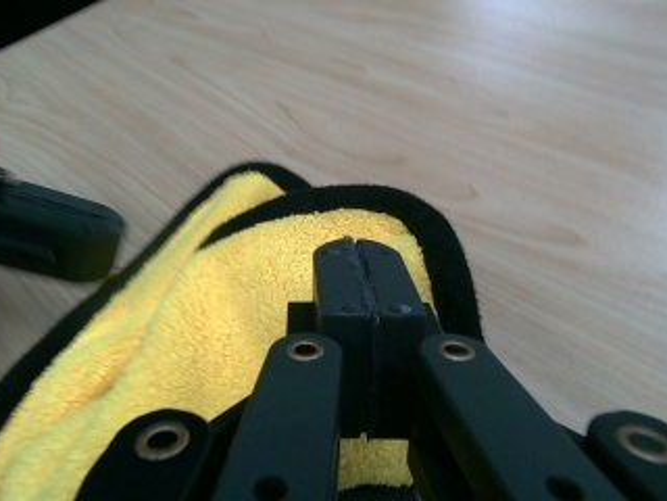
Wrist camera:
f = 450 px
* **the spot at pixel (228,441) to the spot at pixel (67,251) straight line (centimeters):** 12
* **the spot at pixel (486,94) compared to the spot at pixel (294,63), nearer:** spot at pixel (486,94)
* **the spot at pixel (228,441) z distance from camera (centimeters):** 6
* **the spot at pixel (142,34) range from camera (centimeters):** 37
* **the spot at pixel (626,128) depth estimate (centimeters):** 24
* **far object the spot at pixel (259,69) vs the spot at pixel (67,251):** spot at pixel (259,69)
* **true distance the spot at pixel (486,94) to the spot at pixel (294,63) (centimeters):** 13
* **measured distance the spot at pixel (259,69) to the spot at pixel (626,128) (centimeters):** 23
